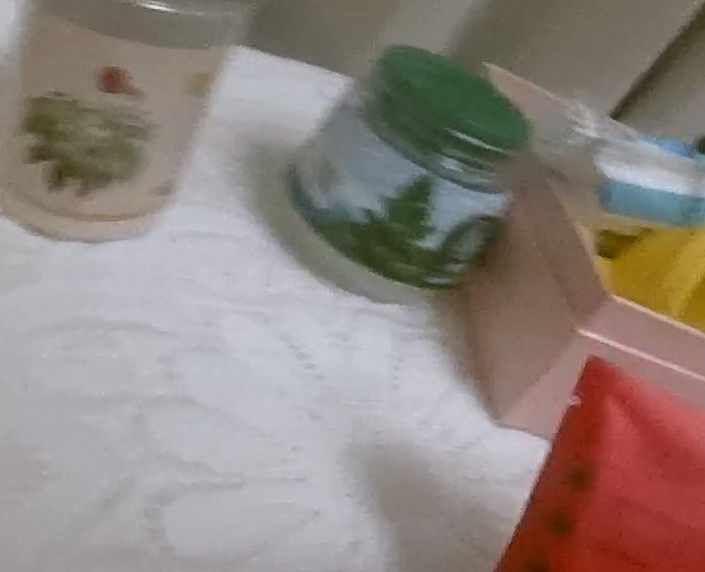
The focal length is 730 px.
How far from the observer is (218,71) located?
22.9 centimetres

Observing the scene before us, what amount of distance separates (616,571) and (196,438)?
0.118 m

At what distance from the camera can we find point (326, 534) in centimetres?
19.1

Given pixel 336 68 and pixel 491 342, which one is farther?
pixel 336 68

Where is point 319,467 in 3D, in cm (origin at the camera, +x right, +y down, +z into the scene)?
(-1.0, 5.3, 20.8)

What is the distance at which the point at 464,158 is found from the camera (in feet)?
0.827

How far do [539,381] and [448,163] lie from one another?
8.3 centimetres

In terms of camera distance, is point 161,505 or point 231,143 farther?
point 231,143

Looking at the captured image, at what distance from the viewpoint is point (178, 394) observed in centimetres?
20.6

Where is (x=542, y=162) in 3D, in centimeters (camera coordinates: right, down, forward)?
(7.6, -5.3, 28.9)

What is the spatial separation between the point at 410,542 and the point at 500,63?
373 mm

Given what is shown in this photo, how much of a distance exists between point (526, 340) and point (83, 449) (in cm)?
15.9

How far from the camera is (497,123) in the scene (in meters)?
0.259

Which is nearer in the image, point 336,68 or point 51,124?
point 51,124

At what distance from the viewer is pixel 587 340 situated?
0.770ft

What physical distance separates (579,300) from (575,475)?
0.096 meters

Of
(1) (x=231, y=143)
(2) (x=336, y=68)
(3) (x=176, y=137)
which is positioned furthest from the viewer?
(2) (x=336, y=68)

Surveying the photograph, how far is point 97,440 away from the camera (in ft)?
0.595

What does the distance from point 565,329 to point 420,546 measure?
3.56 inches

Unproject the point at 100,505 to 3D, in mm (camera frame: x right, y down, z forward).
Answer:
(-64, 52, 167)

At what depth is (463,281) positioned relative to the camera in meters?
0.311

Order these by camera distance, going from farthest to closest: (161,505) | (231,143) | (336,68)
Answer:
(336,68)
(231,143)
(161,505)

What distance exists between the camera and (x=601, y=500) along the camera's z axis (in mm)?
151
